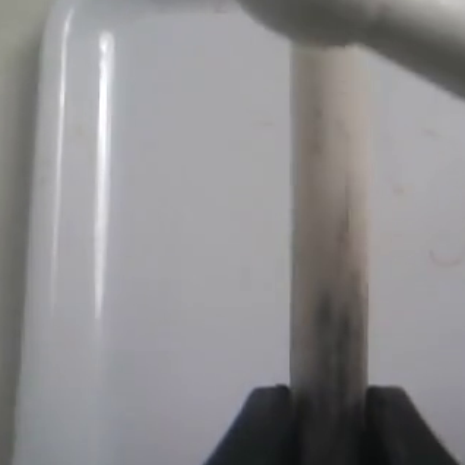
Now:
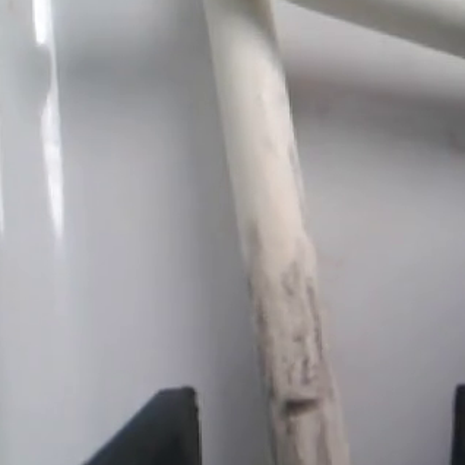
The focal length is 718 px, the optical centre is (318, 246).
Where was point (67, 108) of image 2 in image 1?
[119, 216]
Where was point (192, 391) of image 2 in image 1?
on the gripper
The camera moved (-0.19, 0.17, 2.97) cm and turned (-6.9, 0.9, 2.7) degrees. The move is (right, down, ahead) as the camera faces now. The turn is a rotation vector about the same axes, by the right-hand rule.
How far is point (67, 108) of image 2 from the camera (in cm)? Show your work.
Match in image 1: (119, 216)
Lens distortion: small
Without the rotation = (119, 216) rotated by (6.9, -0.9, -2.7) degrees = (101, 138)
Parallax in x = 101 - 67 = 34 px
Pixels from centre = 101 - 318 = -217 px
Depth = (focal length × move right - pixels from centre × move ahead) / parallax = (718 × (-0.19) - (-217) × 2.97) / 34 = (-136.42 - (-644.49)) / 34 = 508.07 / 34 = 14.9 cm
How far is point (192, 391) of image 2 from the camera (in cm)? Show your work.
Match in image 1: it moves with the camera, so can't triangulate
Depth ≈ 11.5 cm
